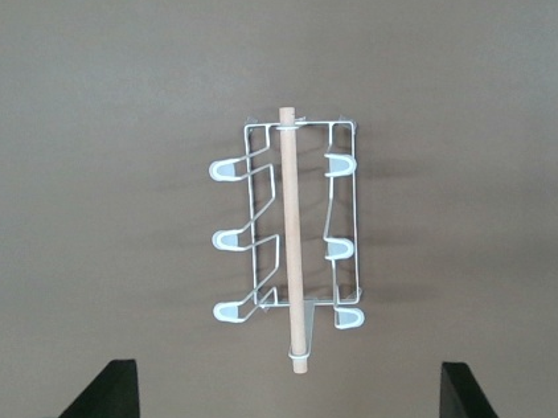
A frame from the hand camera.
From the hand's current position, the holder near x=340, y=249 is to the right.
The depth of the holder near x=340, y=249 is 48.2 cm.
